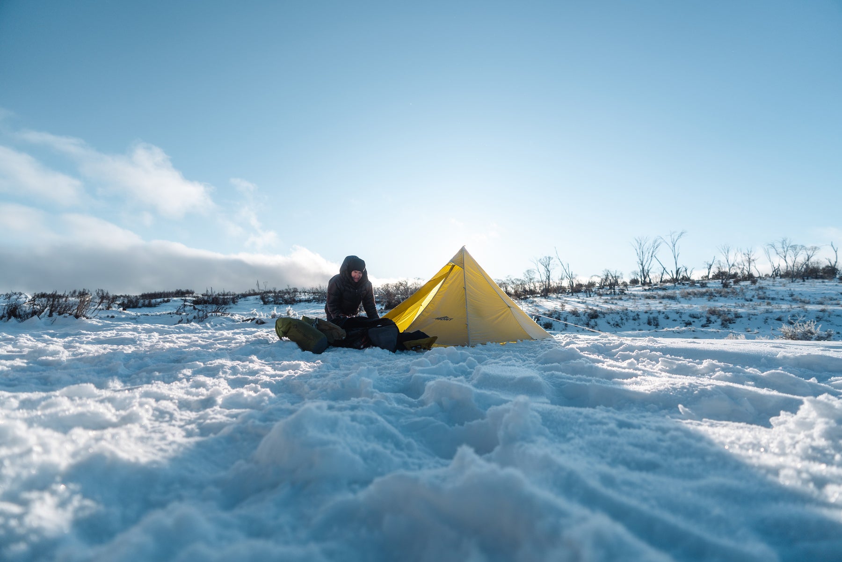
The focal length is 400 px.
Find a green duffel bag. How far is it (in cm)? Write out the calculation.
Pixel: (301, 333)
Edge pixels: (275, 321), (327, 347)
Span in pixels = sqrt((327 - 275)**2 + (347 - 321)**2) = 58 px
True span ~ 60.2 cm
Distance from the camera = focal length * true span / span in pixels = 400 * 60.2 / 58 = 415.2 cm
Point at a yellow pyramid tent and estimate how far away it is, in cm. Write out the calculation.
Pixel: (464, 308)
Edge pixels: (390, 310), (550, 335)
Span in pixels = sqrt((550 - 390)**2 + (335 - 310)**2) = 162 px
True span ~ 197.8 cm
Distance from the camera = focal length * true span / span in pixels = 400 * 197.8 / 162 = 488.4 cm
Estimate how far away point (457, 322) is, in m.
4.820
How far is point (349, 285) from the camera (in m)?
4.999
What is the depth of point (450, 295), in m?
4.937
